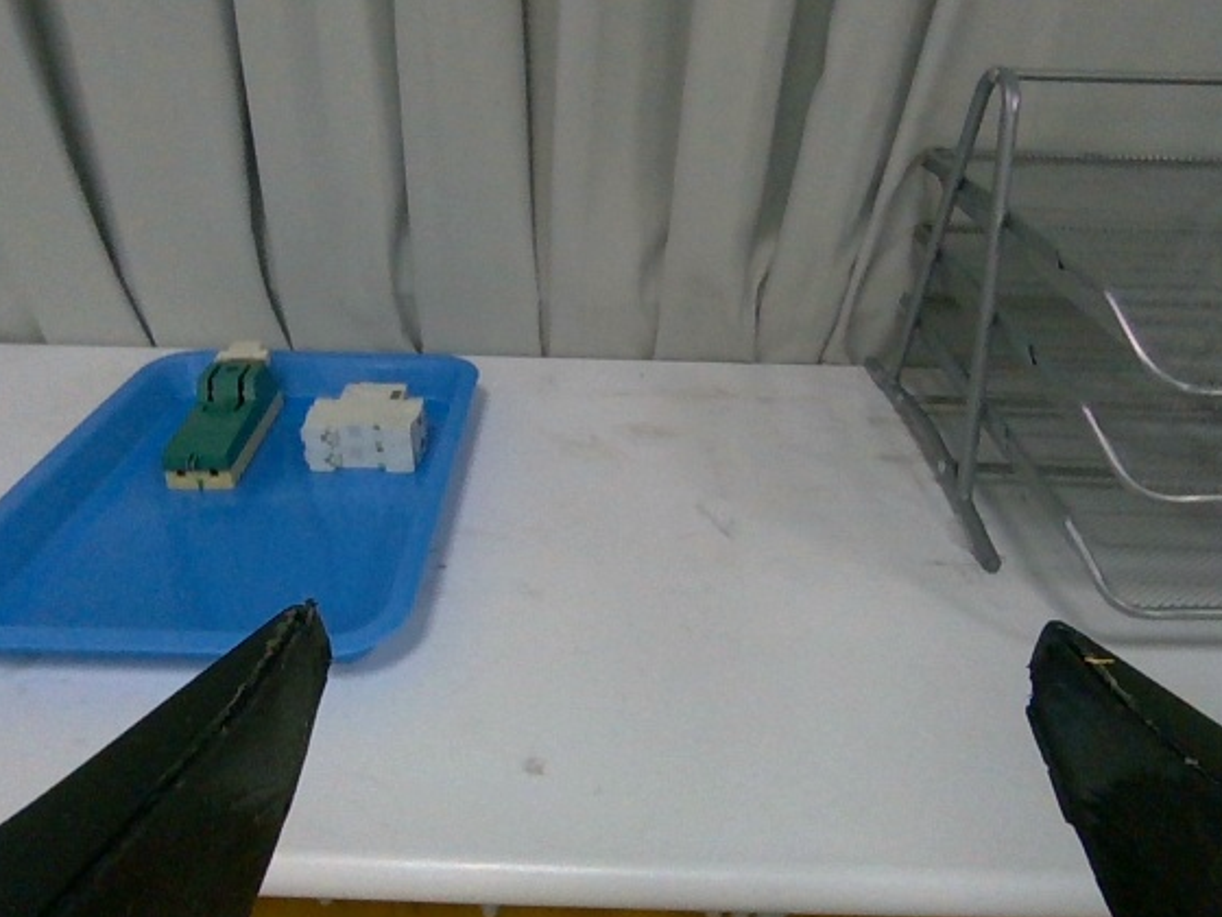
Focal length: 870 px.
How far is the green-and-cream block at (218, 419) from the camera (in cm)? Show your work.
Real size ≈ 5.4 cm
Opposite edges: (194, 407), (262, 442)
Size in pixels = √((262 - 194)² + (442 - 407)²) = 76 px
Depth = focal length × real size / size in pixels = 870 × 5.4 / 76 = 61.8 cm
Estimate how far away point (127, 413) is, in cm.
63.1
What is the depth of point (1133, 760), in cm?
8.2
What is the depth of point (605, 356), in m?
0.758
